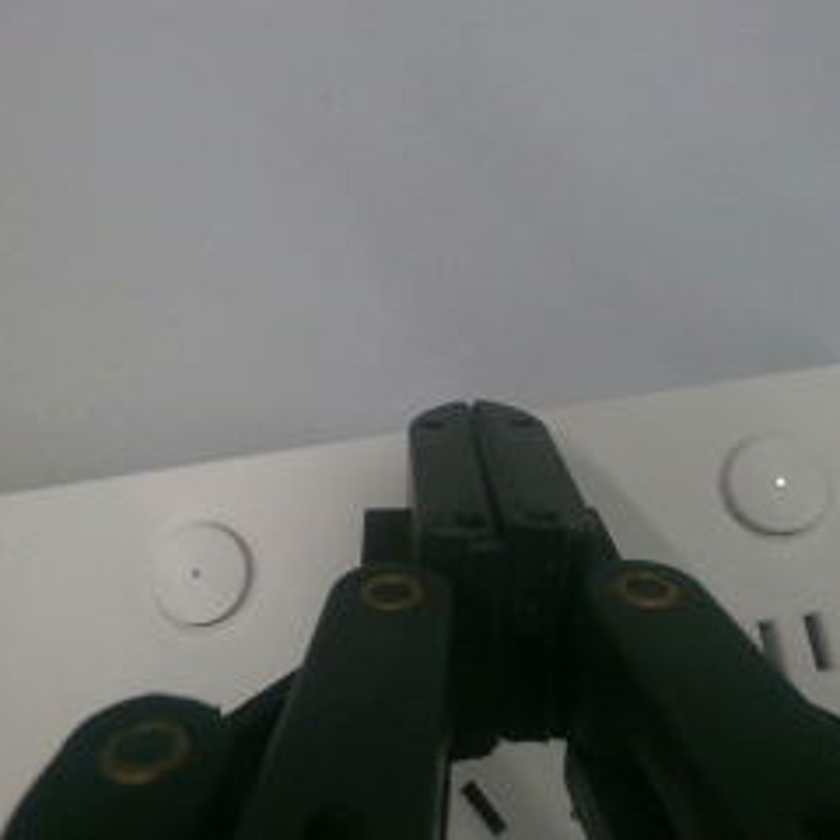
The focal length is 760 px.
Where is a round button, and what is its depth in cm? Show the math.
Pixel: (778, 488)
Edge pixels: (726, 484), (827, 484)
Apparent size = 827 − 726 = 101 px
Real size ≈ 1.4 cm
Depth = focal length × real size ÷ apparent size = 760 × 1.4 ÷ 101 = 10.5 cm
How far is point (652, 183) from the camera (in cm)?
15.8
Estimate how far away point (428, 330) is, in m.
0.15
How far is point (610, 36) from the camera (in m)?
0.17
